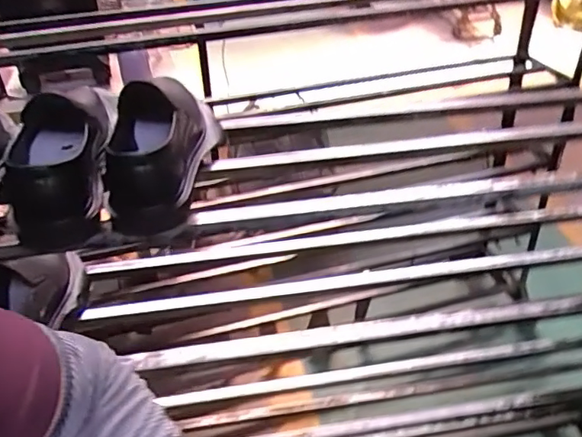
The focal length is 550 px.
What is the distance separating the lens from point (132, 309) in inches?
32.00

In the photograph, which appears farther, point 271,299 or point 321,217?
point 271,299

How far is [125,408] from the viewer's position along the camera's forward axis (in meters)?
0.39

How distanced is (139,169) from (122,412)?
0.26 meters

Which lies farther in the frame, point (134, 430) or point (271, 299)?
point (271, 299)

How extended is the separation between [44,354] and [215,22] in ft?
2.96

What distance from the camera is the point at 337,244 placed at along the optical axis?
3.047 feet

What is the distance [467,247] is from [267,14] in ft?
2.04

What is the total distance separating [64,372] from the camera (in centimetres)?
36.0

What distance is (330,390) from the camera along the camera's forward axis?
118.6 cm

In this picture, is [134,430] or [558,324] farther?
[558,324]

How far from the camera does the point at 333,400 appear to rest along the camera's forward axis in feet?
3.95

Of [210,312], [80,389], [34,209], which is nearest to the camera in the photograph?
[80,389]

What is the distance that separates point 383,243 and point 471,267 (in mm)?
154

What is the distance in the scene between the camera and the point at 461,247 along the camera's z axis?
102.7cm

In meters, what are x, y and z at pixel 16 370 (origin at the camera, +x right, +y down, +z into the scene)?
(-0.150, 0.083, 0.300)

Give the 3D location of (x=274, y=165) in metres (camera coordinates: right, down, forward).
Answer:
(-0.020, -0.067, 0.695)

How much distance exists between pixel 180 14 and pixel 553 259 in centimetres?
83.2

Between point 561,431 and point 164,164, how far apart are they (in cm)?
132.0

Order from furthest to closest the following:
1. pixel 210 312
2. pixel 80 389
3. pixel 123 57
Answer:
pixel 123 57 > pixel 210 312 > pixel 80 389

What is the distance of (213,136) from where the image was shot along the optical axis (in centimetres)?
74.0

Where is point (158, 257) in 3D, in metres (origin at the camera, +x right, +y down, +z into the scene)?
(-0.215, 0.064, 0.891)

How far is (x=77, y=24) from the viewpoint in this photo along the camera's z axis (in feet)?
3.51
